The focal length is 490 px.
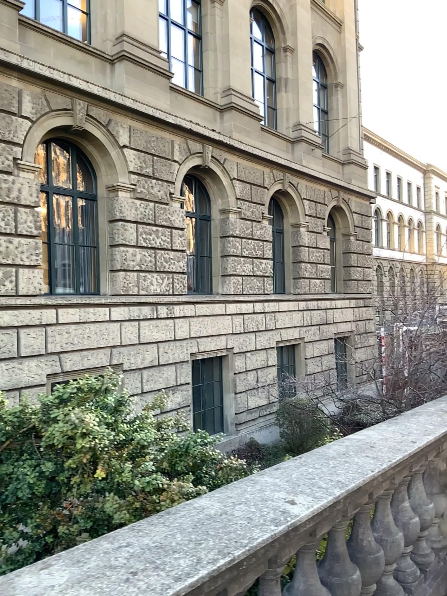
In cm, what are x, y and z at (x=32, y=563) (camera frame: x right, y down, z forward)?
(-46, 66, 120)

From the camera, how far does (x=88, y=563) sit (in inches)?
45.1

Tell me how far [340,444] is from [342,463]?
290mm

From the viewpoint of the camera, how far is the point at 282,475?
182cm

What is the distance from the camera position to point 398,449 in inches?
85.7

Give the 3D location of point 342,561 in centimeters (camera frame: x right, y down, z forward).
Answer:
(50, 113, 206)

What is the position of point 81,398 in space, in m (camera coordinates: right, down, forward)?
(-0.69, 0.52, 2.42)

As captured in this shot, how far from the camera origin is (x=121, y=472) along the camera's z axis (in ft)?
7.52

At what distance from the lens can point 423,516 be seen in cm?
292

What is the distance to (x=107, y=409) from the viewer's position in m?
2.55

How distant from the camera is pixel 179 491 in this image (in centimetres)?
214

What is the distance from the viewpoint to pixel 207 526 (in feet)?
4.47

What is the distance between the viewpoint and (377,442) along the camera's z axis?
2.27 metres

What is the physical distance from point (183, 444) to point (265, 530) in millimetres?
1209
